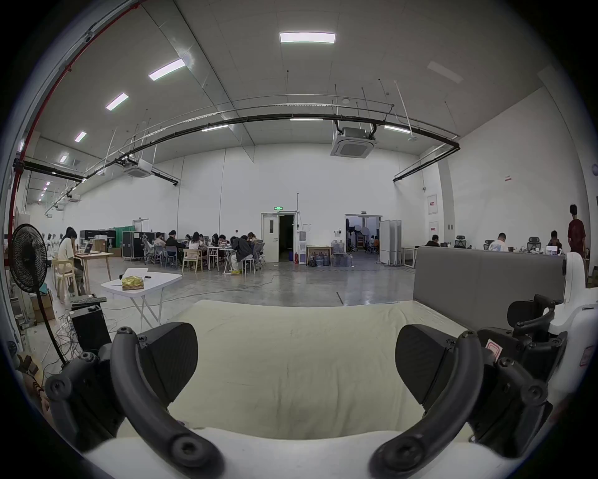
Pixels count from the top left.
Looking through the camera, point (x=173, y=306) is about 2.2 metres away.
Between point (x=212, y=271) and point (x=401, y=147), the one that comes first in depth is point (x=212, y=271).
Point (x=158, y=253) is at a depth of 5.0 metres.
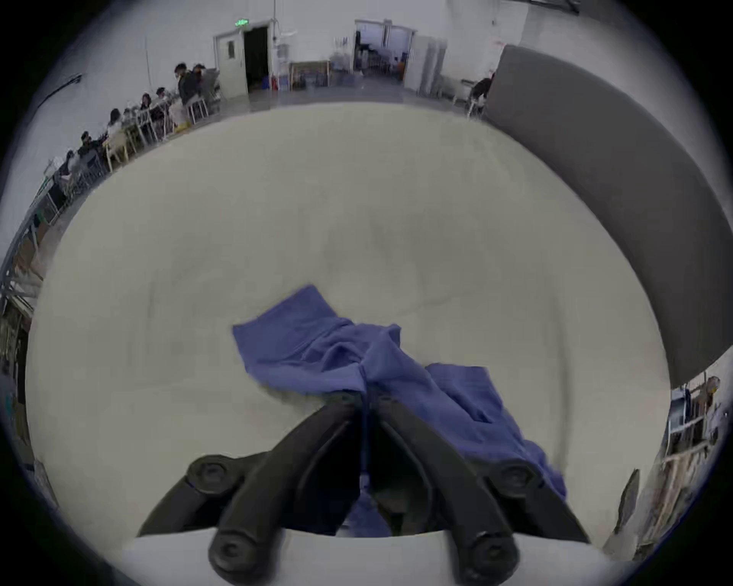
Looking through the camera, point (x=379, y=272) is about 0.2 metres away.
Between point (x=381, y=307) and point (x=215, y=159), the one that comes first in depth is point (x=381, y=307).
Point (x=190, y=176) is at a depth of 0.3 metres.
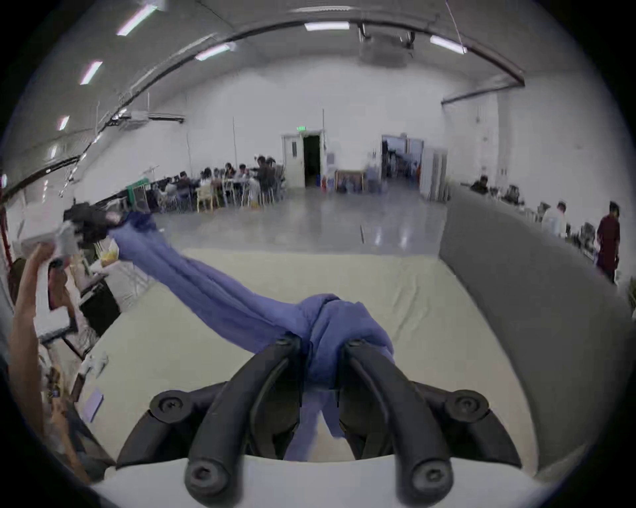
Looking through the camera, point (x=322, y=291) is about 0.9 metres away.
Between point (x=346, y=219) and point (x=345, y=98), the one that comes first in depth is point (x=346, y=219).
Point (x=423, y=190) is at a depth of 5.9 metres.
